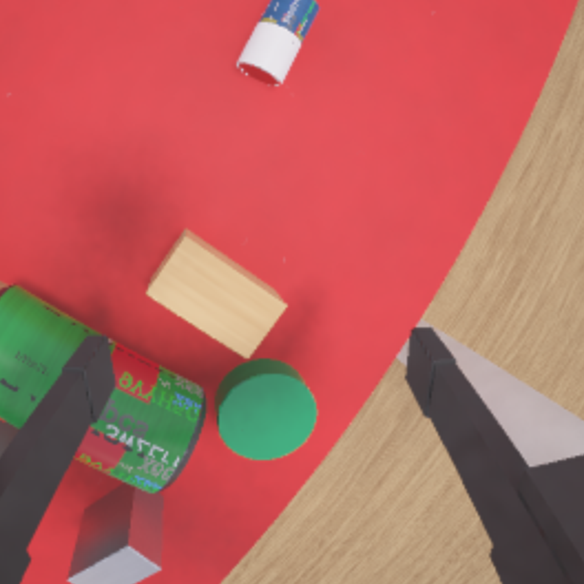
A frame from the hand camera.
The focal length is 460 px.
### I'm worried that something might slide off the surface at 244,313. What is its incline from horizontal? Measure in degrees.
roughly 0°

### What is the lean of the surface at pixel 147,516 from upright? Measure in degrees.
roughly 0°

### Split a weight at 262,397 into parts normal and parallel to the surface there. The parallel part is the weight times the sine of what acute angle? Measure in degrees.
roughly 0°

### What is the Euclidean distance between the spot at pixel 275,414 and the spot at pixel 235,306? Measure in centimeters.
roughly 7 cm

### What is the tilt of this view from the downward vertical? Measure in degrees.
roughly 19°

